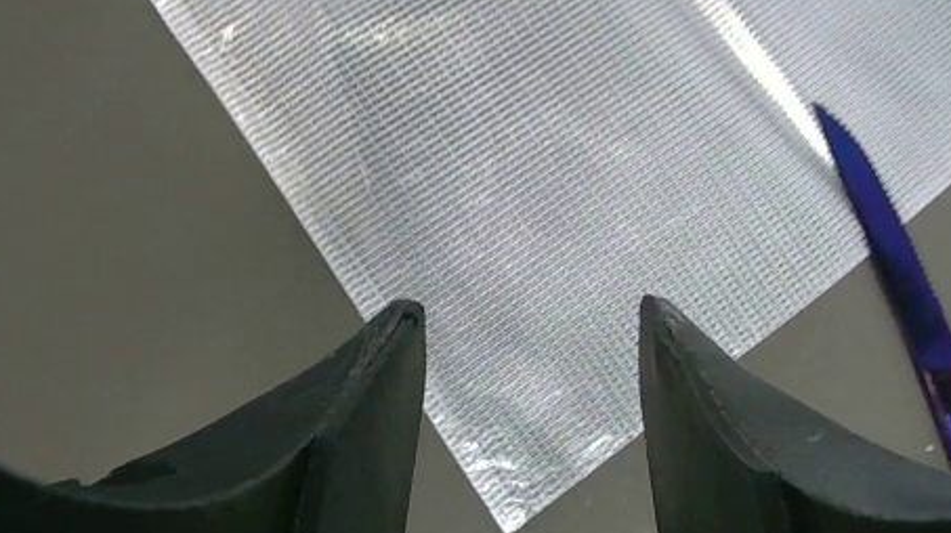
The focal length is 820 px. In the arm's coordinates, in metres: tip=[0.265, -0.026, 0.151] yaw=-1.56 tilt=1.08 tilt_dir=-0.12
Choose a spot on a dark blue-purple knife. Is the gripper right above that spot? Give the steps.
Dark blue-purple knife: at (939, 364)
Where the gripper would land: (438, 342)
Gap right in the image ≈ 0.189 m
Gap up in the image ≈ -0.007 m
Image right, in the arm's axes = (cos(yaw), sin(yaw)) = (cos(-1.56), sin(-1.56)) = (0.011, -1.000)
Image up, in the arm's axes = (-sin(yaw), cos(yaw)) = (1.000, 0.011)
Move = gap right × image right + gap up × image up = 0.189 × (0.011, -1.000) + (-0.007) × (1.000, 0.011) = (-0.005, -0.189) m
New position = tip + move = (0.265, -0.026) + (-0.005, -0.189) = (0.260, -0.215) m
Length of the move = √((-0.005)² + (-0.189)²) = 0.189 m
Lined up (within 0.02 m)? 0.189 ≥ 0.02, so no
